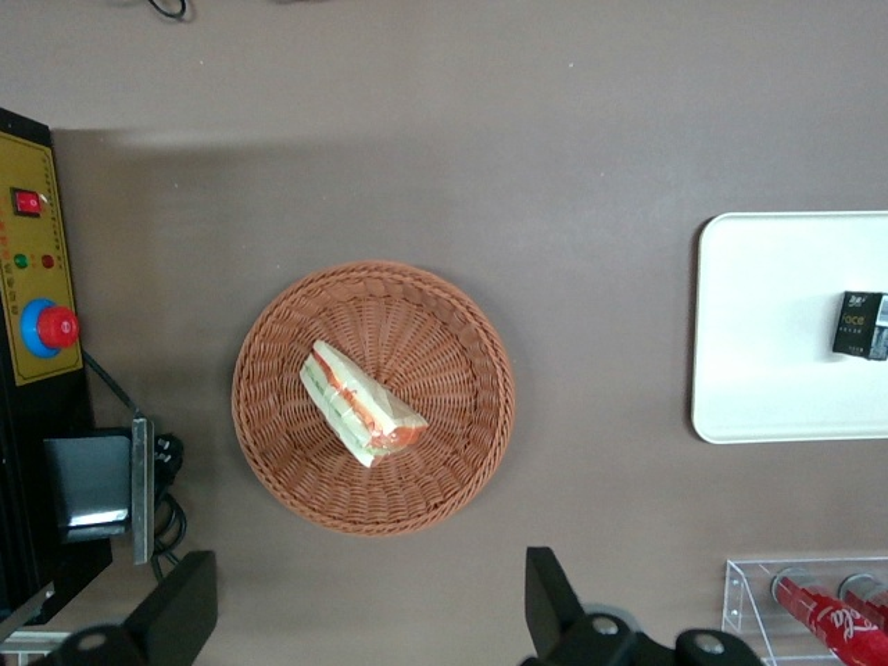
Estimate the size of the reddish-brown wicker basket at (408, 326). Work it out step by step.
True span ≈ 29.4 cm
Opposite edges: (232, 398), (514, 398)
Span in pixels = 514 − 232 = 282 px
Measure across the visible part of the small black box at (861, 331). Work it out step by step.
True span ≈ 6.9 cm
Opposite edges: (860, 355), (863, 292)
Span in pixels = √((863 − 860)² + (355 − 292)²) = 63 px
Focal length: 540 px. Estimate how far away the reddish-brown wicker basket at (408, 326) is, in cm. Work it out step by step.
Depth = focal length × true span / span in pixels = 540 × 29.4 / 282 = 56.3 cm
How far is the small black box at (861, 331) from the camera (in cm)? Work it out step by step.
Depth = focal length × true span / span in pixels = 540 × 6.9 / 63 = 59.1 cm
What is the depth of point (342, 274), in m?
0.54
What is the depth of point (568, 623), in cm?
11.9
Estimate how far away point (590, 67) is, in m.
0.58
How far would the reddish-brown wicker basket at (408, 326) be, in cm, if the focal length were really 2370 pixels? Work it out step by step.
Depth = focal length × true span / span in pixels = 2370 × 29.4 / 282 = 247.1 cm
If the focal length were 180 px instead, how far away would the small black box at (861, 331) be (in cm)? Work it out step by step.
Depth = focal length × true span / span in pixels = 180 × 6.9 / 63 = 19.7 cm
